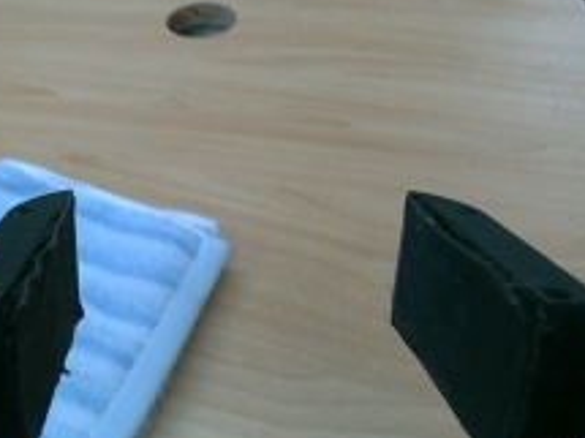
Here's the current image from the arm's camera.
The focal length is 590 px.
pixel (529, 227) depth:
279 mm
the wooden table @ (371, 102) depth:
340 mm
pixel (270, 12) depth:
408 mm
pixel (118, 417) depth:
187 mm
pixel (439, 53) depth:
374 mm
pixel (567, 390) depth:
75 mm
